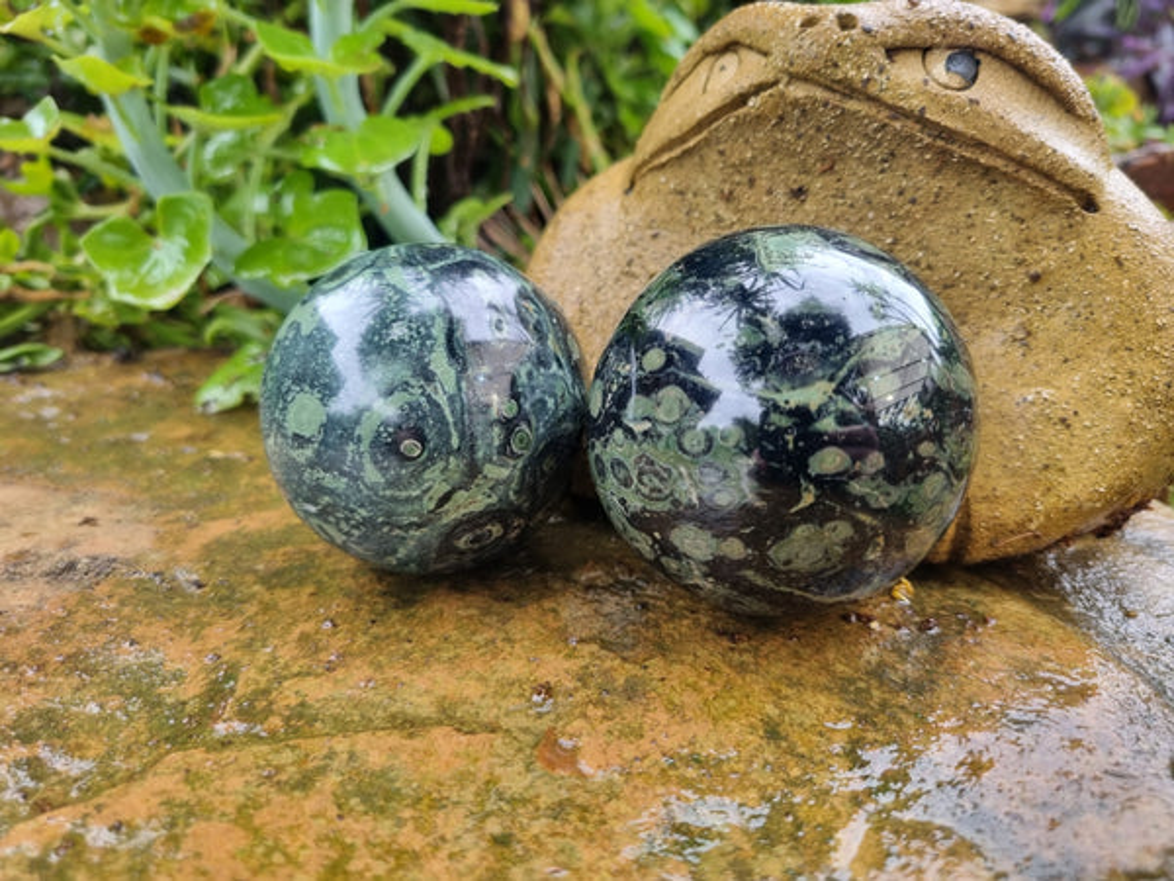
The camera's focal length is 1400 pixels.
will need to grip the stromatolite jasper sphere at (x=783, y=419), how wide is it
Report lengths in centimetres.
approx. 6.5 centimetres
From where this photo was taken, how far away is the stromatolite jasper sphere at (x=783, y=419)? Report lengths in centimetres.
approx. 22.8 centimetres
